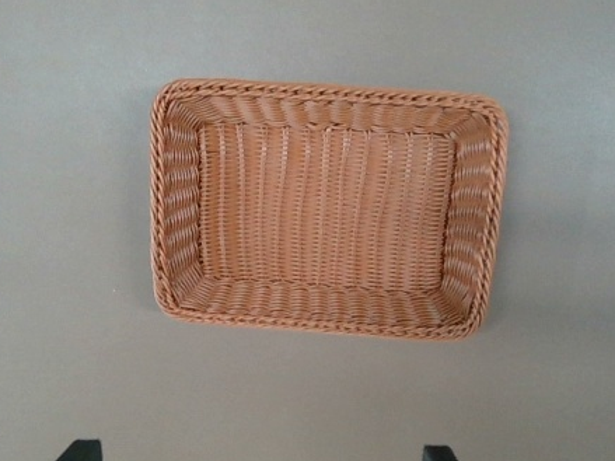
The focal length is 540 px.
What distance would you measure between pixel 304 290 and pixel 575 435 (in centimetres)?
37.1

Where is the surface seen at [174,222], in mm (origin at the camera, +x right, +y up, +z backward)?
(-140, 8, -570)

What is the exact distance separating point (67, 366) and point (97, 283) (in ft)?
0.38

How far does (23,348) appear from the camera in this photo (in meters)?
0.65

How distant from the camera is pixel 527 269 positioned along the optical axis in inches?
23.97

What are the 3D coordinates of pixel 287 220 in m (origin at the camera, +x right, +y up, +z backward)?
(-0.022, 0.010, -0.604)

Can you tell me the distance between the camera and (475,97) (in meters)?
0.52

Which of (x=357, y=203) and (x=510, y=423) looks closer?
(x=357, y=203)

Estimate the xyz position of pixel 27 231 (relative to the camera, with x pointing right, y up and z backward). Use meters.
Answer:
(-0.325, -0.002, -0.622)

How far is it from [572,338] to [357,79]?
1.246ft

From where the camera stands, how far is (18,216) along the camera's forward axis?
2.034ft

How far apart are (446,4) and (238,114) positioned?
0.24 metres

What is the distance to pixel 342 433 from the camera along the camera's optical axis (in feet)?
2.12

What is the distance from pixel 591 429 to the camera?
25.02 inches

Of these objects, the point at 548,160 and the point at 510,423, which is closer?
the point at 548,160

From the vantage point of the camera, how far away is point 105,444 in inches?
26.05

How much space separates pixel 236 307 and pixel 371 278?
6.11 inches

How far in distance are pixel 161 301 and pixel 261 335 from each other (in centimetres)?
12.8

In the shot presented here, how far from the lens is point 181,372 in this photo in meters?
0.64

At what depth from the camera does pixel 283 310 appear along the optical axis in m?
0.58

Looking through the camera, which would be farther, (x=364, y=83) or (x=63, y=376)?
(x=63, y=376)
